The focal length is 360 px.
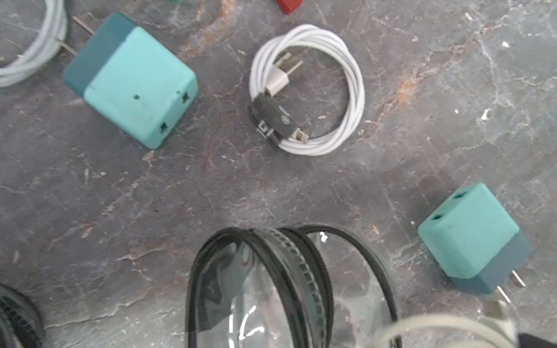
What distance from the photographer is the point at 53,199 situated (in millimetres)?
187

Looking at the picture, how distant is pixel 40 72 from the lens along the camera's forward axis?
197mm

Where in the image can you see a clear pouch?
(256, 327)

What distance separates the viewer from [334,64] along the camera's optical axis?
21.7cm

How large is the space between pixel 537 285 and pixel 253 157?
7.60 inches

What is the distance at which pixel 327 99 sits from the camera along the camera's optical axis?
213 mm

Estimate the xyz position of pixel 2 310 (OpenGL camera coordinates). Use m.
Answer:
(-0.119, -0.056, -0.157)

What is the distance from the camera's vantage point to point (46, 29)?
19.0 centimetres

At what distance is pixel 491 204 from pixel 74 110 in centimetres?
22.6

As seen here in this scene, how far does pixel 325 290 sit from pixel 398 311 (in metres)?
0.118

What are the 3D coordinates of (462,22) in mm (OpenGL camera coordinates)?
(118, 89, -232)

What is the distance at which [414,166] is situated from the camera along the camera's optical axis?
0.213 m

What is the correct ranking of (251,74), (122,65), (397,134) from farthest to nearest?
(397,134) > (251,74) > (122,65)

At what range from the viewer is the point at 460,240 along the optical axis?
0.181 metres

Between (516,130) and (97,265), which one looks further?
(516,130)

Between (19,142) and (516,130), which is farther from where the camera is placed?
(516,130)

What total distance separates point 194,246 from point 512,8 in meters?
0.247

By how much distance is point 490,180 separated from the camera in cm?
21.7
